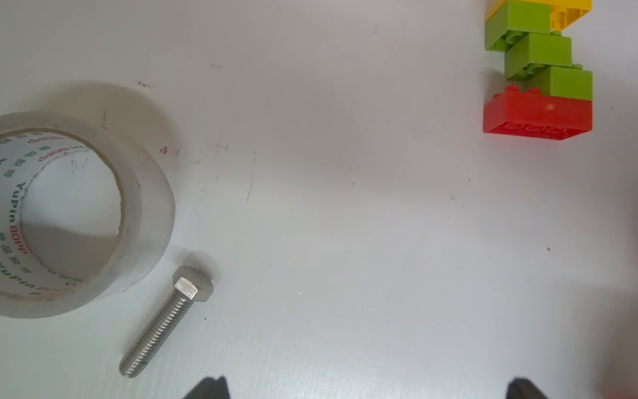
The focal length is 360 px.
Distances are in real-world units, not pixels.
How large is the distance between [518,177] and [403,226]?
0.094 meters

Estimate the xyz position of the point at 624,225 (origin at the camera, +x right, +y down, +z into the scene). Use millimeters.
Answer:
(236, 19, 247)

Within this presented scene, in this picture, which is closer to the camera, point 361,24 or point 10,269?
point 10,269

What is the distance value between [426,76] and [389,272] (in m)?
0.134

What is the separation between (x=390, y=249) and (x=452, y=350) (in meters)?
0.079

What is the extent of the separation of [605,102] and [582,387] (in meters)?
0.203

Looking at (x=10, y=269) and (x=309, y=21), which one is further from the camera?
(x=309, y=21)

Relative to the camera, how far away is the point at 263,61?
0.248 metres

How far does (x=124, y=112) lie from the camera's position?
0.800 ft

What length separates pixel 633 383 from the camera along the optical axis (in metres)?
0.240

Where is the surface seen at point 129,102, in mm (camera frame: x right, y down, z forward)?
(-118, -57, 244)

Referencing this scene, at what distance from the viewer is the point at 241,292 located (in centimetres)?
23.9

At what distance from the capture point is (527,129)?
23.2 centimetres

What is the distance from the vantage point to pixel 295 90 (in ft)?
0.811

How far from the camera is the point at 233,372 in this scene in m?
0.237

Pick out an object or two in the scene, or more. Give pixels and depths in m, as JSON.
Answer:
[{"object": "bolt", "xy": [167, 319], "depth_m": 0.225}, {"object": "tape roll", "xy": [45, 213], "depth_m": 0.240}]

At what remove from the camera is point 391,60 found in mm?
250
